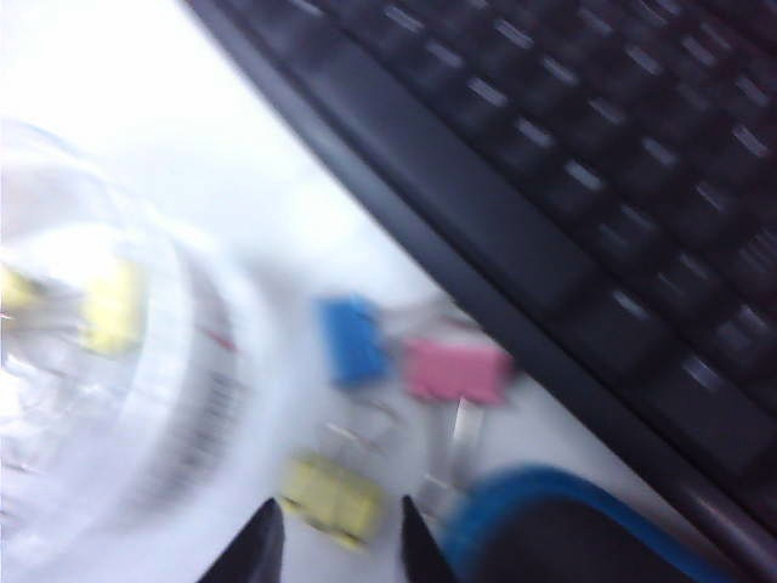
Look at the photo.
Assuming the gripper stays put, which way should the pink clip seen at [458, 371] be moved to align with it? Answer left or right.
left

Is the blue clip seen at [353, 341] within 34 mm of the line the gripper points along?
yes

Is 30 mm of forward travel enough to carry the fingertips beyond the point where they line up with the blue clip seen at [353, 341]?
no

